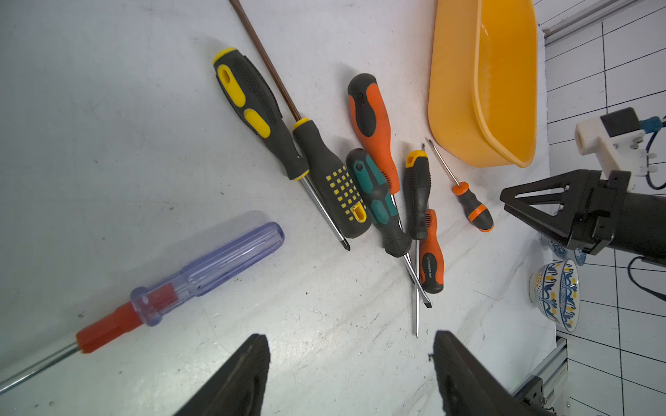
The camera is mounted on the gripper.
With respect to the gripper tips, the lateral displacement of the small orange screwdriver near x=477, y=213 is 176 mm right.
The forward distance from the fingertips along the approach axis to the small orange screwdriver near x=477, y=213 is 206 mm.
